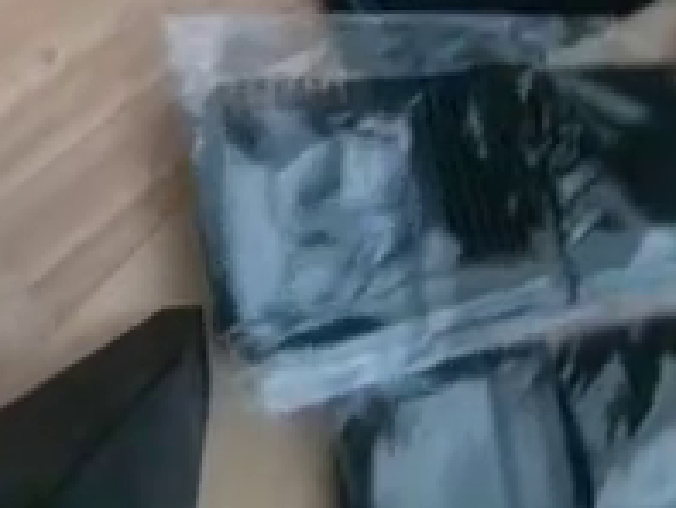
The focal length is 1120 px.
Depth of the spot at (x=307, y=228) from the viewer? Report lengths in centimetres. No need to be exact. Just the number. 11
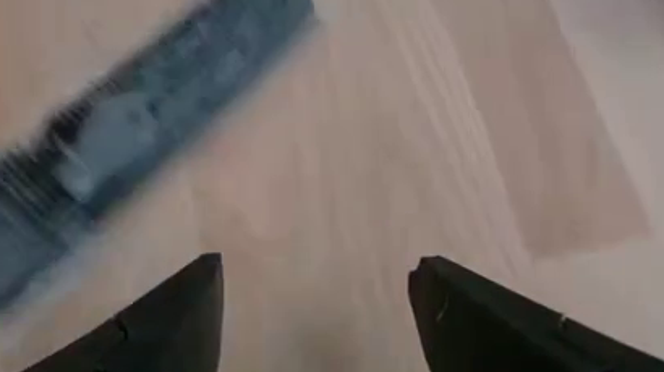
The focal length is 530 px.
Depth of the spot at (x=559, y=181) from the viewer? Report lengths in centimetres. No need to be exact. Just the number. 18
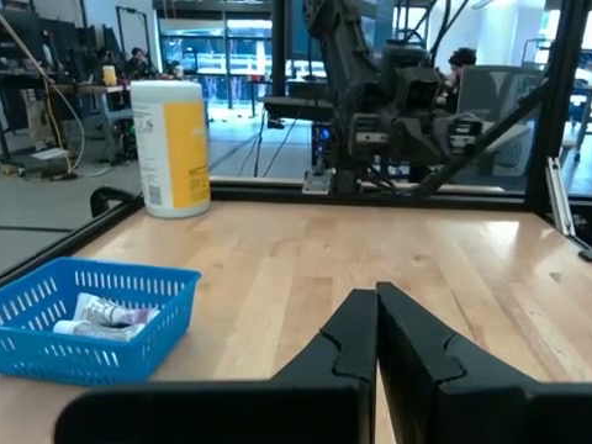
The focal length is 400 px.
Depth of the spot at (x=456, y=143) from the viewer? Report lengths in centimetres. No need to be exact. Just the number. 54
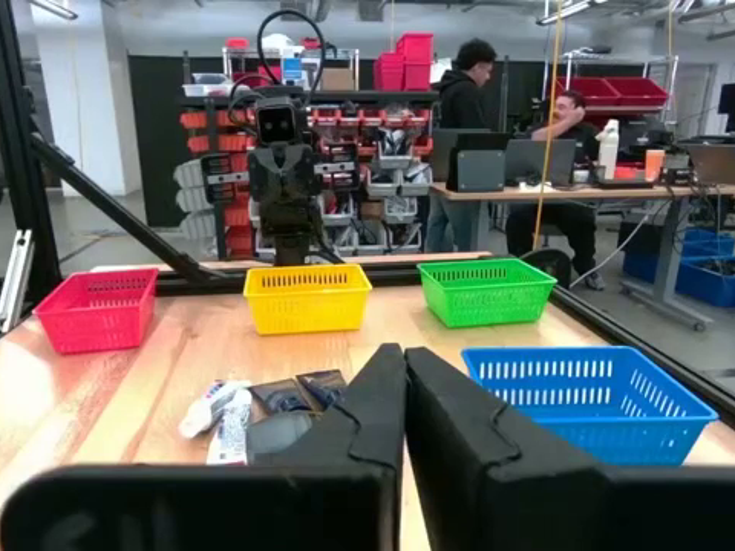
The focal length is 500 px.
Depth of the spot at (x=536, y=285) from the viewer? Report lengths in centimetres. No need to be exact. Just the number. 61
